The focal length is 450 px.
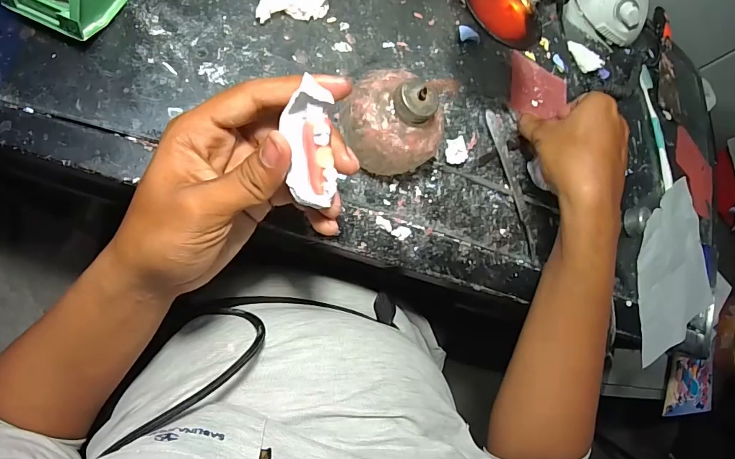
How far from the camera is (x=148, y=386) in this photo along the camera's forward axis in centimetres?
30.6

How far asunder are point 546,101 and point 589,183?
16.5 cm

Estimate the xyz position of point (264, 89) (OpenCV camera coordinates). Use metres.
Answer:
(-0.049, -0.070, 0.210)

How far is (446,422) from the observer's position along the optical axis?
1.066ft

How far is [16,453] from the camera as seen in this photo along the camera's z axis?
0.201 m

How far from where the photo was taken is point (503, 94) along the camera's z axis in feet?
1.325

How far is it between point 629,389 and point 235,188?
2.510 feet

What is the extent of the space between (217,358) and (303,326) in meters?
0.070

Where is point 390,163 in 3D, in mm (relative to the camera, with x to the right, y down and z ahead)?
(17, -46, 311)

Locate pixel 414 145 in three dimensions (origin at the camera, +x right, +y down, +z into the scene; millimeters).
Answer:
(34, -58, 305)

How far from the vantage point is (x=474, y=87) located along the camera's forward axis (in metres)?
0.394

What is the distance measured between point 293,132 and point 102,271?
5.30 inches

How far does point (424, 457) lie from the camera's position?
28.8 cm

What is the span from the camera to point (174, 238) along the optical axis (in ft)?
0.661

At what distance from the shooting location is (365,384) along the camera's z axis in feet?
1.011

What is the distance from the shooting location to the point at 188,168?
21.4cm
